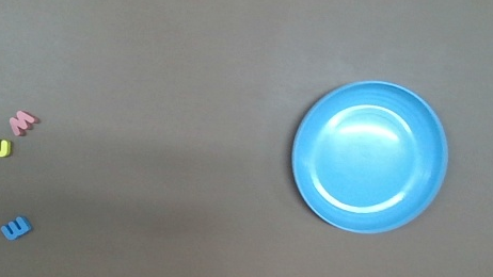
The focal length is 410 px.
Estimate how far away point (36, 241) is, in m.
0.592
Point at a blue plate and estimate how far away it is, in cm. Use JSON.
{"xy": [369, 146], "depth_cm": 54.9}
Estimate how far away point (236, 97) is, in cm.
55.0
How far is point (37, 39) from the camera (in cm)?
54.8
